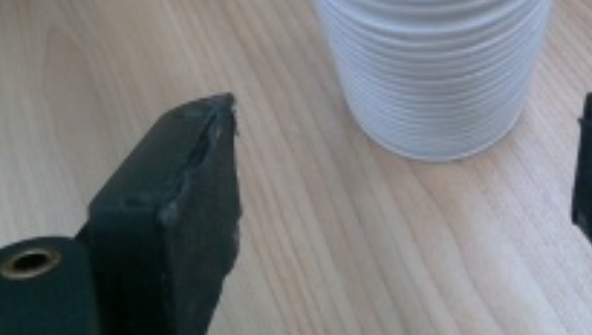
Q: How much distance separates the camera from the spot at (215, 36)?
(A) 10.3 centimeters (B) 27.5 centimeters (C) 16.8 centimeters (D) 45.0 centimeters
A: B
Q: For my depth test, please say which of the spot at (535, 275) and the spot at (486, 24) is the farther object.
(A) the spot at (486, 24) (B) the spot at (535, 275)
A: B
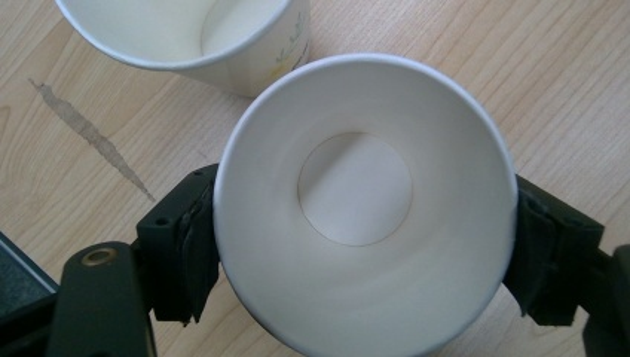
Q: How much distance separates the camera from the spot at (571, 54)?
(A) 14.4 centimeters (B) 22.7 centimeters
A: A
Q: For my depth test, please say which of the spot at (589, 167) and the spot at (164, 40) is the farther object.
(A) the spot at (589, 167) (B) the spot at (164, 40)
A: A
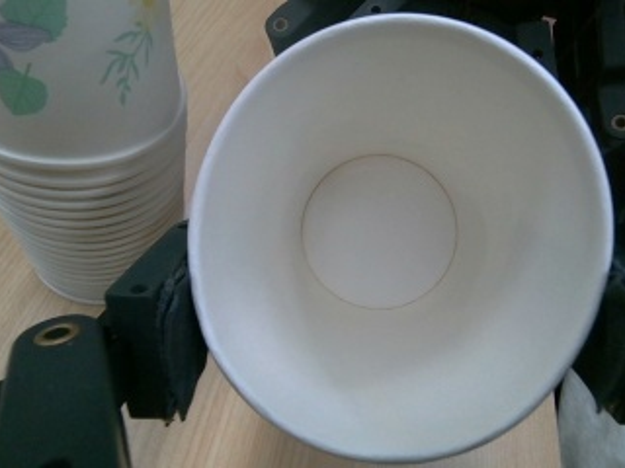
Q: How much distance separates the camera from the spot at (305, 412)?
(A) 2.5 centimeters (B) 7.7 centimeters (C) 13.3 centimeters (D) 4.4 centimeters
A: B
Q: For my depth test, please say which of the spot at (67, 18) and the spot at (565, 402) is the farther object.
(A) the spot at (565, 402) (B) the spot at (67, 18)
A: A
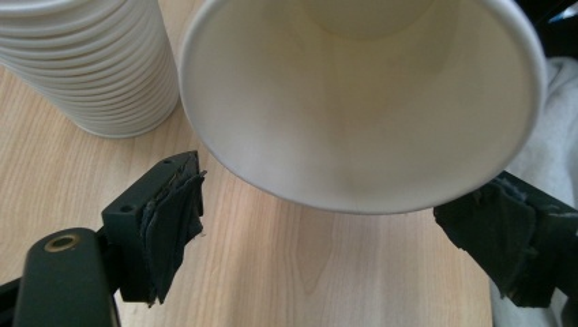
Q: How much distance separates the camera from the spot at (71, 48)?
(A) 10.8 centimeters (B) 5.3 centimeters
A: A
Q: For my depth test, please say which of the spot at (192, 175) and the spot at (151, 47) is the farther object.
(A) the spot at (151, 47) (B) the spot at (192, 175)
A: A
